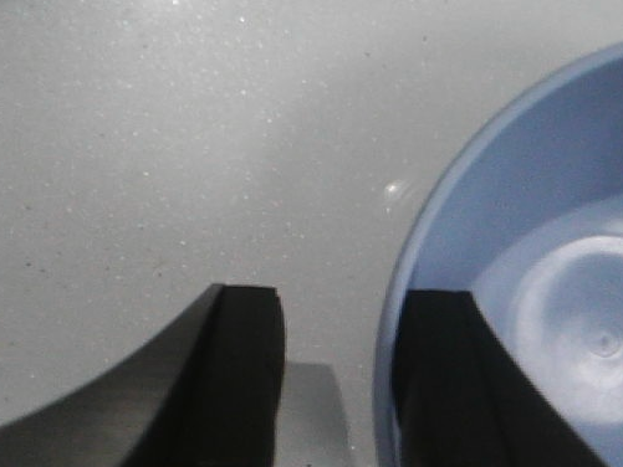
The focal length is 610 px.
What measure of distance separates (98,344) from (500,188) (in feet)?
0.357

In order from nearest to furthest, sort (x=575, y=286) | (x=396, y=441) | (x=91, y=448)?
1. (x=91, y=448)
2. (x=396, y=441)
3. (x=575, y=286)

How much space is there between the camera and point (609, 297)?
0.536ft

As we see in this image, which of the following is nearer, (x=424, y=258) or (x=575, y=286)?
(x=424, y=258)

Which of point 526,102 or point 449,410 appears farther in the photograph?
point 526,102

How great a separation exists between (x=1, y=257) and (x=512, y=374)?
0.133 metres

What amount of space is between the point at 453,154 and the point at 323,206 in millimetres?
39

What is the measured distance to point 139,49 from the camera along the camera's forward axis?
0.544 ft

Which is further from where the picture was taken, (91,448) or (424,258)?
(424,258)

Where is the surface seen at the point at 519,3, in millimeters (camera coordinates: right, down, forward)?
(59, -66, 167)

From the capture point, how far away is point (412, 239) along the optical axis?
0.120 m

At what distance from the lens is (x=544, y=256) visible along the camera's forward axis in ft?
0.533

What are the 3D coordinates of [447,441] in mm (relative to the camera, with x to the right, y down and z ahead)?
(17, 26, 78)

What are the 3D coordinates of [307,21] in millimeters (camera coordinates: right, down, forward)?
(-1, -59, 167)

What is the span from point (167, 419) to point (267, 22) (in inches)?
4.75

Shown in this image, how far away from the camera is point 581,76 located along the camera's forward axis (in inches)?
4.62

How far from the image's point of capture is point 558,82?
0.385 ft

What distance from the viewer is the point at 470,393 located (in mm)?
87

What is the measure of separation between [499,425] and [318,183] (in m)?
0.097

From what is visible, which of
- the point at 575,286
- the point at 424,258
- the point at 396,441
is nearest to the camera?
the point at 396,441

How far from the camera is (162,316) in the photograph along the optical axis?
16.4 centimetres

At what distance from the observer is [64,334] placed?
16.4 cm

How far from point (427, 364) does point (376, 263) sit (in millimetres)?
73
